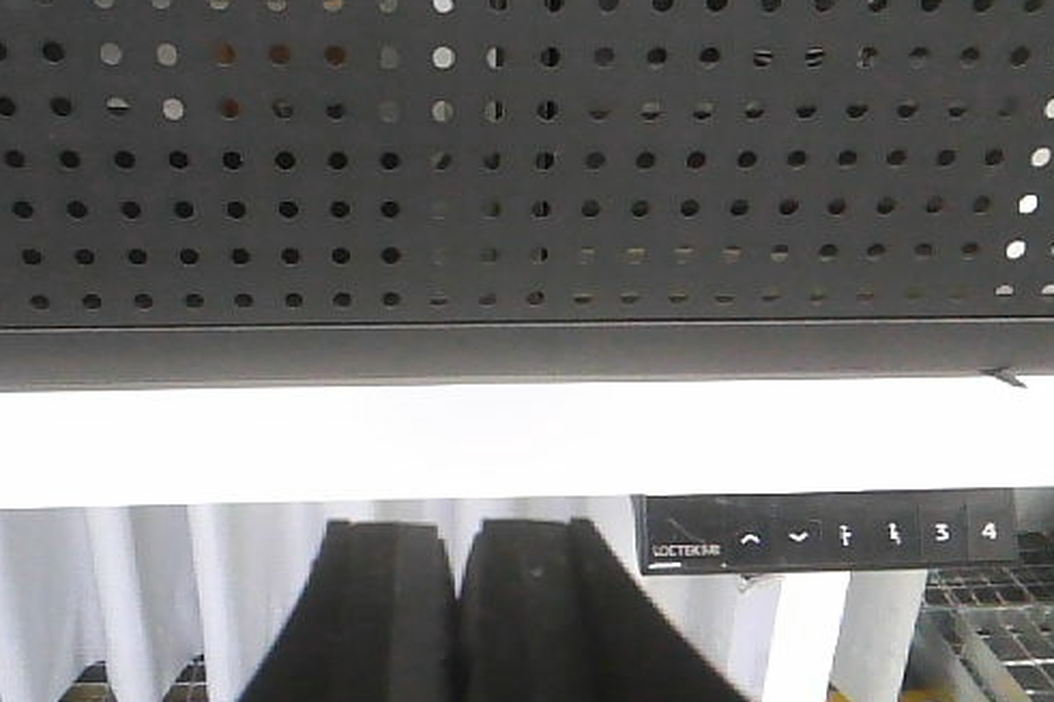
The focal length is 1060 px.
Input: I'd like to know the width of the desk control panel. [cm] No need to be exact.
Output: 3cm
Input: Checking: how far is the desk control panel from my camera right now, in cm? No need to be exact.
Output: 36cm
Input: From end to end, how long is the desk control panel, in cm? No need to be exact.
Output: 14cm
